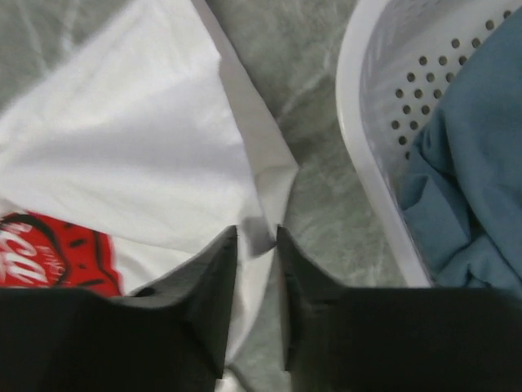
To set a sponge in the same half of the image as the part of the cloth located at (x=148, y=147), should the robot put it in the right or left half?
left

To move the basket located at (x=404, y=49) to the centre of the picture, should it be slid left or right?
left

